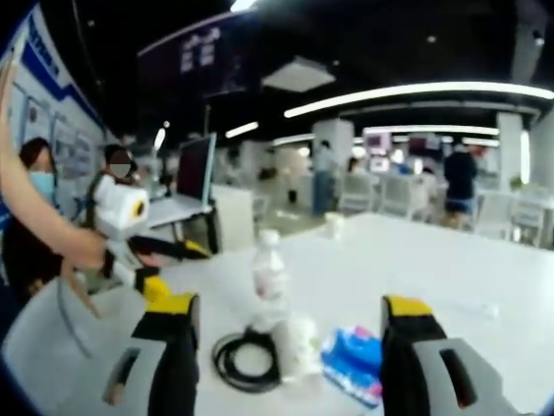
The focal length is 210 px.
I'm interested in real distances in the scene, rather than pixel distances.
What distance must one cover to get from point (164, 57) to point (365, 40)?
262.7 centimetres

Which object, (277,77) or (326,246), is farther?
(277,77)

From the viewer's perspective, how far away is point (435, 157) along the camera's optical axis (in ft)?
7.86

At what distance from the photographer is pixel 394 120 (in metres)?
4.50

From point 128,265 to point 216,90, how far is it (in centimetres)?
60.1

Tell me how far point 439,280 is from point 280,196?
15.593 ft

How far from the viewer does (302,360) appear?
0.20 meters

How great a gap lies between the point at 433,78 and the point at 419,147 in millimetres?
1403

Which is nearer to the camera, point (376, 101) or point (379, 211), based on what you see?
point (379, 211)

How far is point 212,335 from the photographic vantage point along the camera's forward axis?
1.016 ft

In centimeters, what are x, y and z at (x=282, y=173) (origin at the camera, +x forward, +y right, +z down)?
(509.4, 13.1, -84.4)

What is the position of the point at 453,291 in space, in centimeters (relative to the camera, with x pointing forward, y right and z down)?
(33.6, 41.7, 20.3)

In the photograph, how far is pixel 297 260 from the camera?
0.61 meters

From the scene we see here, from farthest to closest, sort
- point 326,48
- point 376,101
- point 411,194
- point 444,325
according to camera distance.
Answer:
point 376,101 → point 326,48 → point 411,194 → point 444,325

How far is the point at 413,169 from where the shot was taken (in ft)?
8.97

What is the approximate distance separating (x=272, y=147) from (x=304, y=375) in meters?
5.31

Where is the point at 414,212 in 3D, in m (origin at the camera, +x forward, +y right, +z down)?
(1.999, 1.542, 0.060)

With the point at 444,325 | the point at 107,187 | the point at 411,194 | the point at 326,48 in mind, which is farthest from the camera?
the point at 326,48

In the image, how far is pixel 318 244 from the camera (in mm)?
722

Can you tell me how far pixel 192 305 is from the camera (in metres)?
0.09

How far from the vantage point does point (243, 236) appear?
2237 mm

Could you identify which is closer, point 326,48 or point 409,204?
point 409,204

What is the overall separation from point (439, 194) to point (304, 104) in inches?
141.14
